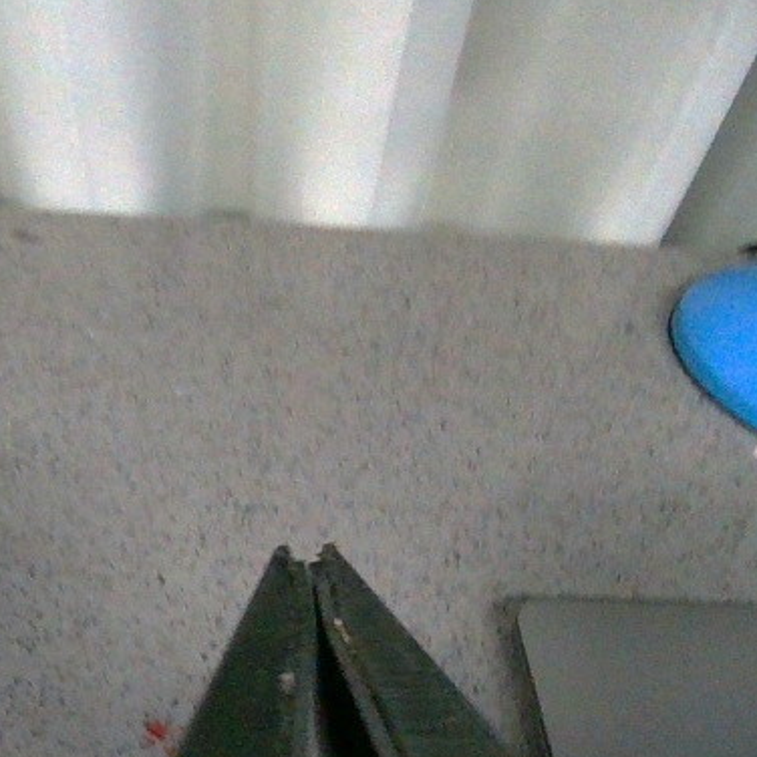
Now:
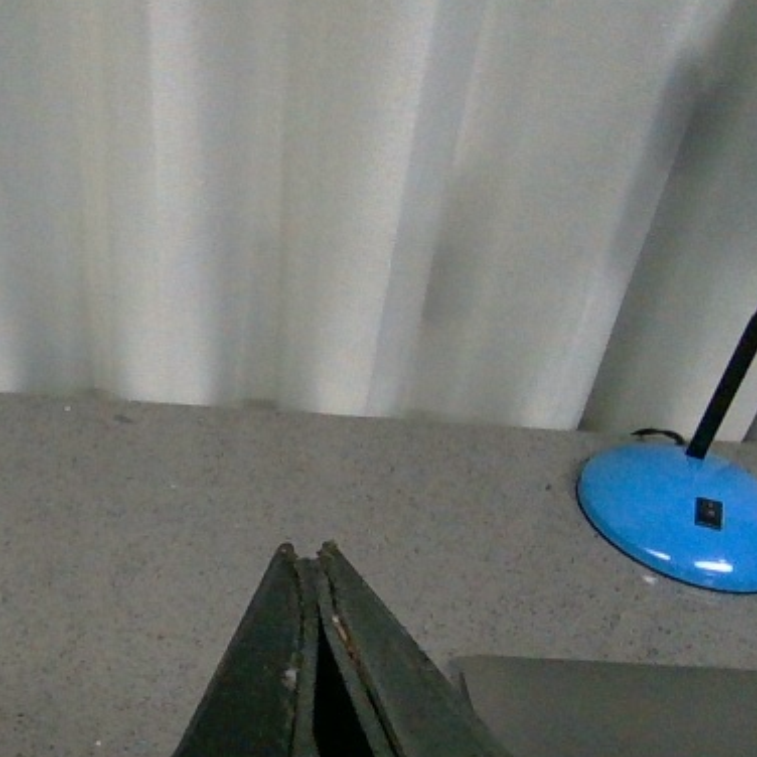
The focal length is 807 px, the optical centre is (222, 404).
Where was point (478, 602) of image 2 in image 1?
[535, 505]
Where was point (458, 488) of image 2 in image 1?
[501, 329]
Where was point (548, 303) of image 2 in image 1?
[650, 49]
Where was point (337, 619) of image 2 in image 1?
on the gripper
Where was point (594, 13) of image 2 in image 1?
out of view
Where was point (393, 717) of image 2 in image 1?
on the gripper
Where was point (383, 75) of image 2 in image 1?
out of view
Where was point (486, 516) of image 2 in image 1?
[542, 371]
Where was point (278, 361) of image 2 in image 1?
[247, 149]
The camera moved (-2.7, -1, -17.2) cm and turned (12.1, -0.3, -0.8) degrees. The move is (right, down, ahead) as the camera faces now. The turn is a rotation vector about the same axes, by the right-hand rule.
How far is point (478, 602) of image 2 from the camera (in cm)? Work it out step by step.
Match in image 1: (535, 505)
Lens distortion: small
With the camera's turn undone = (535, 505) rotated by (-12.1, 0.3, 0.8) degrees = (553, 691)
Disparity in y = 691 − 602 = 89 px
Pixels from centre = 691 − 404 = 287 px
Depth = (focal length × move down − pixels from centre × move ahead) / disparity = (807 × (-1) − 287 × (-17.2)) / 89 = (-807 − (-4936.4)) / 89 = 4129.4 / 89 = 46.4 cm
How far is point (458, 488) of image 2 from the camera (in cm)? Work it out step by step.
Match in image 1: (501, 329)
Lens distortion: small
With the camera's turn undone = (501, 329) rotated by (-12.1, 0.3, 0.8) degrees = (506, 504)
Disparity in x = 506 − 458 = 48 px
Pixels from centre = 506 − 222 = 284 px
Depth = (focal length × move right − pixels from centre × move ahead) / disparity = (807 × (-2.7) − 284 × (-17.2)) / 48 = (-2178.9 − (-4884.8)) / 48 = 2705.9 / 48 = 56.4 cm
